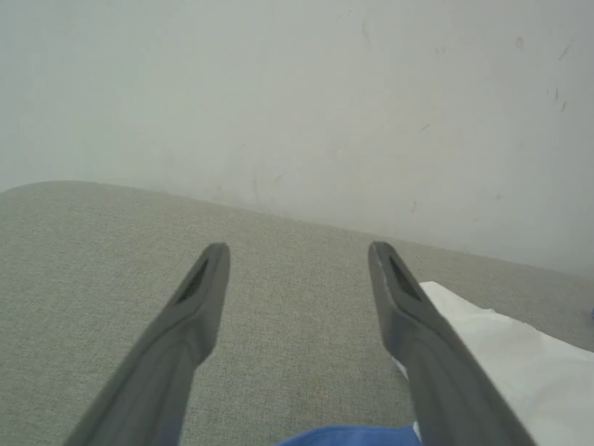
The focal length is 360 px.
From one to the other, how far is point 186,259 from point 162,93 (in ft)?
1.02

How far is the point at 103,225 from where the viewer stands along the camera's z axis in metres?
0.38

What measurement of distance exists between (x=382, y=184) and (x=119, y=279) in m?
0.41

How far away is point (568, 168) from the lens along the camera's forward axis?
0.53 metres

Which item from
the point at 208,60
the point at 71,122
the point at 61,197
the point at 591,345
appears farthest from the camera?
the point at 71,122

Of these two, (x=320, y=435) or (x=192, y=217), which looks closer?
(x=320, y=435)

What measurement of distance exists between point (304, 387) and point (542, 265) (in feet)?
1.91

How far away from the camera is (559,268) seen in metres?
0.63

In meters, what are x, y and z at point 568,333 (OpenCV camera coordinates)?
(0.265, 0.108, 0.339)

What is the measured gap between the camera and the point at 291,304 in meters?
0.31

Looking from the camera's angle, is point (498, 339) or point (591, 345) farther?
point (591, 345)

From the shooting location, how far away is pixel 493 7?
16.78 inches

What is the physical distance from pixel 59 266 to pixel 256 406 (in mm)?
215

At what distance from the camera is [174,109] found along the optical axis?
54.6 centimetres

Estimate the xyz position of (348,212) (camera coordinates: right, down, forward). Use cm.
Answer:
(8.6, -1.6, 61.0)

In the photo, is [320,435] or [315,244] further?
[315,244]

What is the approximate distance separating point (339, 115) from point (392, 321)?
0.48 m

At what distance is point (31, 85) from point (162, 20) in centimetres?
24.6

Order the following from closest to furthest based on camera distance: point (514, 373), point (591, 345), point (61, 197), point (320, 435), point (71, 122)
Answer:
point (320, 435) → point (514, 373) → point (591, 345) → point (61, 197) → point (71, 122)

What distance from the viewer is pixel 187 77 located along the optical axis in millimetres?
518

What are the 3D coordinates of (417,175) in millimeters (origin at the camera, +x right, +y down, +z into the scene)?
(191, -74, 561)

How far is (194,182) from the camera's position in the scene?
60.9 cm

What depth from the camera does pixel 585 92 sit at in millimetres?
466
